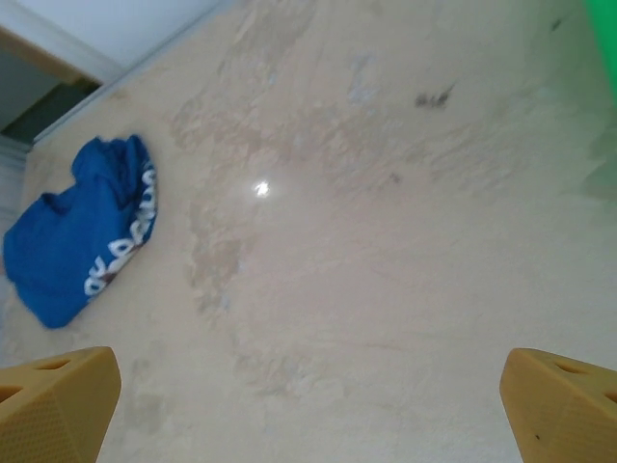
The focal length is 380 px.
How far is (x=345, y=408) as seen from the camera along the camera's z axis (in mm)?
306

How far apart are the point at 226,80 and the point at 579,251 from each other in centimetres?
42.2

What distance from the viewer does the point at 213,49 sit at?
0.516m

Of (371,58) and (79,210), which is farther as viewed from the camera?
(79,210)

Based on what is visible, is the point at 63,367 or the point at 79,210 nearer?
the point at 63,367

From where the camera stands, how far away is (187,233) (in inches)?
18.04

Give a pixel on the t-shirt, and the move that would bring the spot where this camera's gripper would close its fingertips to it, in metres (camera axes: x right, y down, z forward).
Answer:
(78, 236), offset (-0.299, -0.024, 0.400)

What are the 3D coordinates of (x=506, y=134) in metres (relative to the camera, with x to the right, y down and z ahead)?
(0.152, -0.072, 0.287)

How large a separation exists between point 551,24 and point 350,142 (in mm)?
179

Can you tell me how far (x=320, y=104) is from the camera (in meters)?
0.392

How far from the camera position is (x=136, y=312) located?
1.566 feet

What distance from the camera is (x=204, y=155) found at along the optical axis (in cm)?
47.3

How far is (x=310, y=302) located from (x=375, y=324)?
65mm

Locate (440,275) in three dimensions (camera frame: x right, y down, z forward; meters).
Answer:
(0.103, 0.035, 0.291)

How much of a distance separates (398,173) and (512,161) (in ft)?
0.287

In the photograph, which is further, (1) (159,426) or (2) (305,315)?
(1) (159,426)

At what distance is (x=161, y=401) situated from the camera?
41.9 cm

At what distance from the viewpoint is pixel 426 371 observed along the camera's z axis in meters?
0.280
